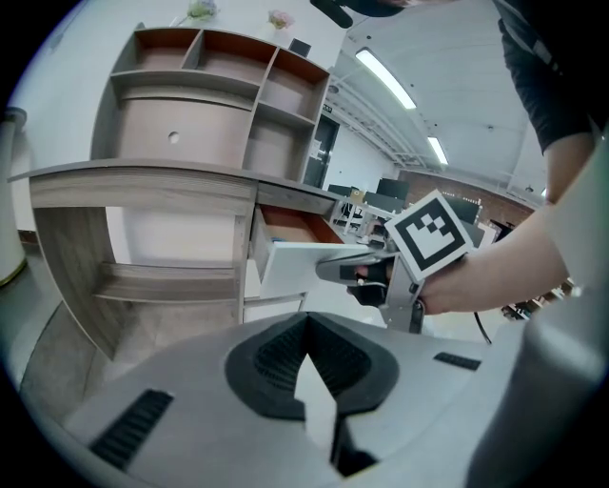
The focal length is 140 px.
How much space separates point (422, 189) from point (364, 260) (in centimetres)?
561.3

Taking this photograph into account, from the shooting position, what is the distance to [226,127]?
1.432ft

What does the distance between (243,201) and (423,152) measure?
16.682 ft

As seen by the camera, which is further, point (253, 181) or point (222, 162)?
point (222, 162)

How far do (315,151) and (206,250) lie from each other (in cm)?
361.3

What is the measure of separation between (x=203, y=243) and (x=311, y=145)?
1.958 ft

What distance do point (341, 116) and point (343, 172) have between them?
1459mm

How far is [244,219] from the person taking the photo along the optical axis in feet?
0.90

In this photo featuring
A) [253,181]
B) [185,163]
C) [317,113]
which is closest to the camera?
[185,163]

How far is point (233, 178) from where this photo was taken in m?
0.22

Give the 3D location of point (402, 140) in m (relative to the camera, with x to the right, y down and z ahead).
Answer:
(2.548, -2.678, 2.898)

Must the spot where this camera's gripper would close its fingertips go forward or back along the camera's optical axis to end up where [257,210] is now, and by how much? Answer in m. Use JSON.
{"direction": "forward", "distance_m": 0.168}

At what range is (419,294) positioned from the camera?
12.7 centimetres

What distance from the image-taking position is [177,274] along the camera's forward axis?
47.5cm

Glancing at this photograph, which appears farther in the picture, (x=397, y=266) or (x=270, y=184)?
(x=270, y=184)

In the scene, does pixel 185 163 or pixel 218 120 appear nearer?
pixel 185 163

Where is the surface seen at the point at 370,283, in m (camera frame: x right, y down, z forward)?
(0.078, 0.049, 0.159)

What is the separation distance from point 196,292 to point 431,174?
19.535 ft

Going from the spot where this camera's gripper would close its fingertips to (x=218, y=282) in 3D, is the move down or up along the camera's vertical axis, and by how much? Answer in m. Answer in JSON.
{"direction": "down", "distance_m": 0.114}

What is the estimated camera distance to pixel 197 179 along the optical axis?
0.20 meters

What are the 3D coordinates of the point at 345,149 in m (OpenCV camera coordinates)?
(1.114, -2.557, 3.479)

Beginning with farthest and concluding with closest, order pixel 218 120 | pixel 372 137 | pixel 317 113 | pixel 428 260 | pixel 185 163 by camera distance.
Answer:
pixel 372 137 > pixel 317 113 > pixel 218 120 > pixel 185 163 > pixel 428 260

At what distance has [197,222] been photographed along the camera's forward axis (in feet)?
1.53

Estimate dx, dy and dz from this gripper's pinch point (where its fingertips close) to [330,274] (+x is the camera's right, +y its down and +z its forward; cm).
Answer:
(2.7, -1.0, 8.3)

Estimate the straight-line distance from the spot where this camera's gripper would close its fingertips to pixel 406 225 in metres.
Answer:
0.12

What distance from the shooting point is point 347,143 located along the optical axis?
342.3cm

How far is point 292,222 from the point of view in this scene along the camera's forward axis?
1.367 feet
